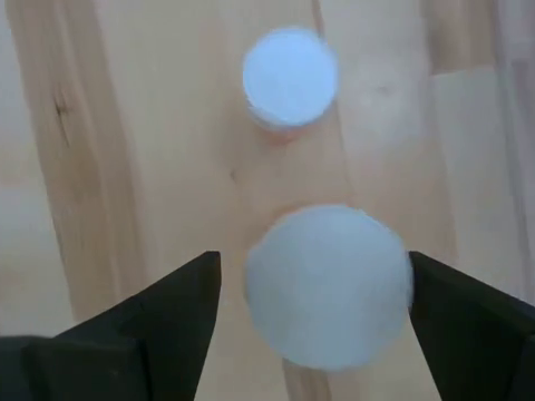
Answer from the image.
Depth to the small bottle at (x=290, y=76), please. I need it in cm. Around 10.5 centimetres.
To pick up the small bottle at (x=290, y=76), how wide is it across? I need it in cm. Somewhere near 2.7 centimetres.
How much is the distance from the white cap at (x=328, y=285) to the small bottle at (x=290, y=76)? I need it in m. It comes to 0.061 metres.
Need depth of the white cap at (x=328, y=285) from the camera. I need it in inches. About 3.9 inches from the camera.
